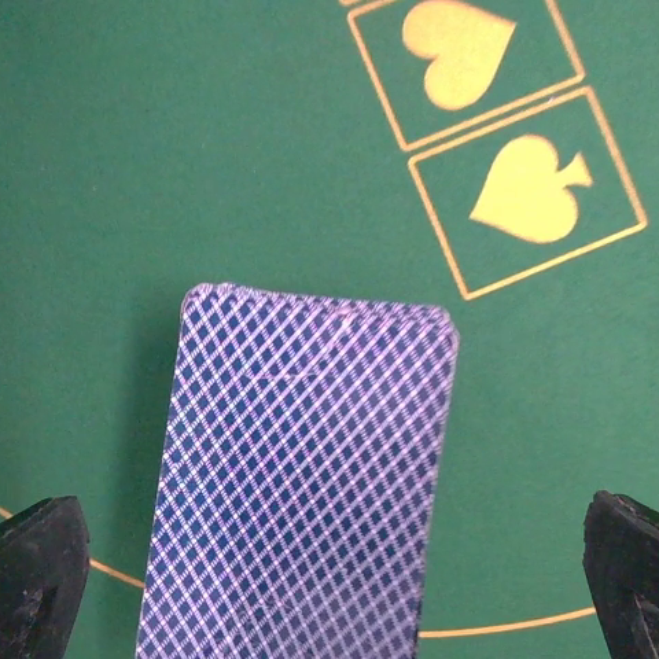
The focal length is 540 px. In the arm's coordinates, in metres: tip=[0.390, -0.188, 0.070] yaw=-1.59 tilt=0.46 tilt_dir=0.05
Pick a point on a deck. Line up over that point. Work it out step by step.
Deck: at (302, 468)
Spot straight below the gripper: (340, 497)
Gap right in the picture ≈ -0.008 m
Gap up in the picture ≈ 0.006 m
Picture right, in the arm's axes = (cos(yaw), sin(yaw)) = (cos(-1.59), sin(-1.59)) = (-0.019, -1.000)
Picture up, in the arm's axes = (-sin(yaw), cos(yaw)) = (1.000, -0.019)
Move = gap right × picture right + gap up × picture up = -0.008 × (-0.019, -1.000) + 0.006 × (1.000, -0.019) = (0.006, 0.008) m
Target = tip + move = (0.390, -0.188) + (0.006, 0.008) = (0.396, -0.180) m
Distance to move = √(0.006² + 0.008²) = 0.010 m
Lined up already (within 0.02 m)? 0.010 < 0.02, so yes
